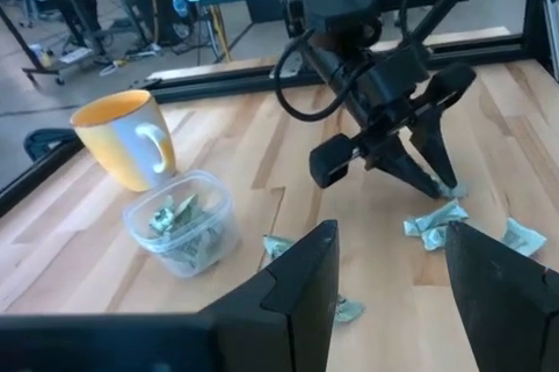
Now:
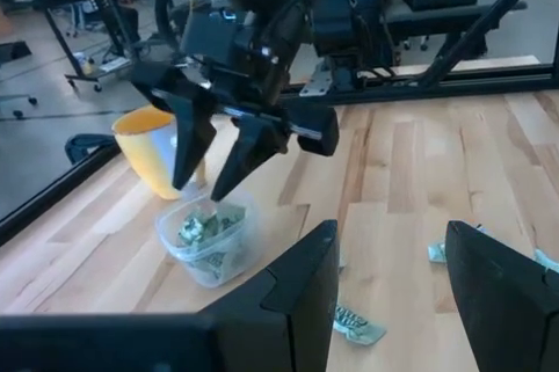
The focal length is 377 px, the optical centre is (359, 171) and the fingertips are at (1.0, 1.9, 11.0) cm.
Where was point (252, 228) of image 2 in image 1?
[226, 214]
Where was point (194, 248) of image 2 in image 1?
[166, 238]
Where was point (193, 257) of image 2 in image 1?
[165, 248]
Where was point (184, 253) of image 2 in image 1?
[156, 244]
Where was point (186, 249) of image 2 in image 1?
[157, 240]
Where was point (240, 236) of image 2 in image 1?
[215, 223]
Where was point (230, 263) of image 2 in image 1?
[205, 251]
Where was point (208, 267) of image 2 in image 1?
[183, 256]
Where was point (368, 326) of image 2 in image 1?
[346, 303]
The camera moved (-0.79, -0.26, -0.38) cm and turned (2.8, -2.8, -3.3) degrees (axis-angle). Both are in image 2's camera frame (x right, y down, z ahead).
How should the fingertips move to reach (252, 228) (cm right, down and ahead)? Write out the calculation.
In image 1: (226, 214)
Lens distortion: small
With the camera's turn undone = (226, 214) rotated by (-2.8, 2.8, 3.3) degrees = (243, 225)
Disparity in x = 243 − 252 = -9 px, too small to triangulate
Depth ≈ 33.7 cm
Right of the camera = (x − centre x) × depth ÷ focal length = (252 − 359) × 33.7 ÷ 377 = -9.6 cm
Down from the camera = (y − centre y) × depth ÷ focal length = (228 − 171) × 33.7 ÷ 377 = 5.1 cm
From the fingertips = (right, down, depth) − fingertips = (-9.6, 5.1, 33.7) − (1.0, 1.9, 11.0) = (-10.6, 3.2, 22.7) cm
Between the fingers? no
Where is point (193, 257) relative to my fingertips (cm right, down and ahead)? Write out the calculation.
In image 1: (165, 248)
Lens distortion: small
With the camera's turn undone = (165, 248) rotated by (-2.8, 2.8, 3.3) degrees = (181, 255)
Disparity in x = 181 − 193 = -12 px
Pixels from centre = 181 − 359 = -178 px
Depth = (focal length × move right − pixels from centre × move ahead) ÷ disparity = (377 × (-0.79) − (-178) × (-0.38)) ÷ (-12) = (-297.83 − 67.64) ÷ (-12) = -365.47 ÷ (-12) = 30.5 cm
Right of the camera ≈ -13.6 cm
Down from the camera ≈ 7.0 cm
From the fingertips = (right, down, depth) − fingertips = (-13.6, 7.0, 30.5) − (1.0, 1.9, 11.0) = (-14.6, 5.1, 19.5) cm
Between the fingers? no
